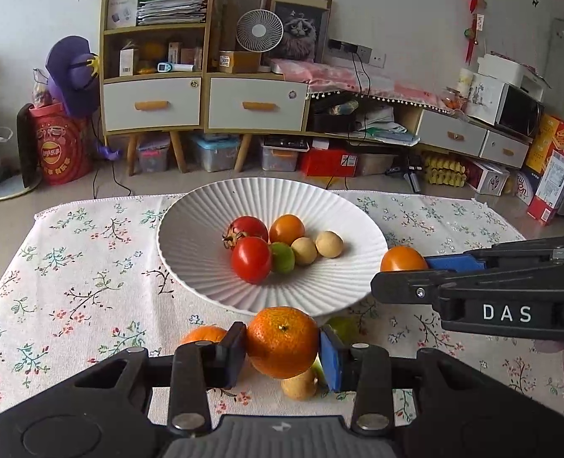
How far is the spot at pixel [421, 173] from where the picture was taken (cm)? 141.8 centimeters.
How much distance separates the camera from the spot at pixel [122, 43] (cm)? 87.2 centimeters.
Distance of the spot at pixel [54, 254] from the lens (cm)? 26.7 centimeters.
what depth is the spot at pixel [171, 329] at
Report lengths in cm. 22.0 centimeters.
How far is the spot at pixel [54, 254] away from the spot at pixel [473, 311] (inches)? 14.0 inches.
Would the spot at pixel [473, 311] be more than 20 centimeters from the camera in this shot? No.
